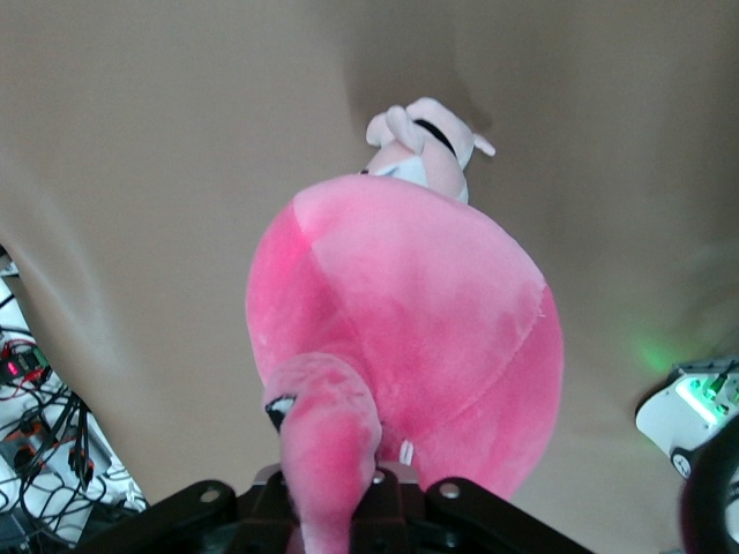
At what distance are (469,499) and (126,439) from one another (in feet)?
2.617

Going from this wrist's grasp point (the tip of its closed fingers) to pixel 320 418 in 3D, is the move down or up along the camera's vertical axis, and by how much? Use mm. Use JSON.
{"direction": "up", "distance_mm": 24}

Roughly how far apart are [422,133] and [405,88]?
0.089m

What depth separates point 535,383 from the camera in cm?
17.5

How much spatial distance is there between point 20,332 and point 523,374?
27.59 inches

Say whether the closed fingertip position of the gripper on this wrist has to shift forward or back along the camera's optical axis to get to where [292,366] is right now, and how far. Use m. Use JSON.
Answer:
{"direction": "back", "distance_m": 0.031}

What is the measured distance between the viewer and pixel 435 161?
1.302 ft

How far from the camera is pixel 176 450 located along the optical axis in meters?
0.766

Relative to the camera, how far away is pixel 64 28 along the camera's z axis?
435 millimetres

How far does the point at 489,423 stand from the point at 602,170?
1.680ft

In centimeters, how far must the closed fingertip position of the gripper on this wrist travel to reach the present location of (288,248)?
7.4

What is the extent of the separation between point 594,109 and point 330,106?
1.023 ft

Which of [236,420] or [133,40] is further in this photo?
[236,420]

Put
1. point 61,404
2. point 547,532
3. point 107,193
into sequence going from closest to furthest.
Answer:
point 547,532 → point 107,193 → point 61,404

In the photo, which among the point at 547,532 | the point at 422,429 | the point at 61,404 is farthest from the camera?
the point at 61,404

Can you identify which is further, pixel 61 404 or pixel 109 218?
pixel 61 404

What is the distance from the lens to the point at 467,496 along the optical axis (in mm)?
107

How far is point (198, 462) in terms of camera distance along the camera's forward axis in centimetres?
78.5

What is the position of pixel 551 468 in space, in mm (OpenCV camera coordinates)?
(357, 377, 884)

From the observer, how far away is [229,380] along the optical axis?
69.1 centimetres

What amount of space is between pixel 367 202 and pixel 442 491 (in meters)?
0.107

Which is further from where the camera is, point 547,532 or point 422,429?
point 422,429

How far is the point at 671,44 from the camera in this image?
19.57 inches

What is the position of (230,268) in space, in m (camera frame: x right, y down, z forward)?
(-0.188, -0.014, 0.591)

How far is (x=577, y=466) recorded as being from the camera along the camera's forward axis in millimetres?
888

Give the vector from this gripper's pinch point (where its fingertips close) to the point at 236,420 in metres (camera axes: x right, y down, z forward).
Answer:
(-0.215, 0.176, 0.576)

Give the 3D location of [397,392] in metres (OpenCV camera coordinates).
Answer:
(0.009, 0.040, 0.157)
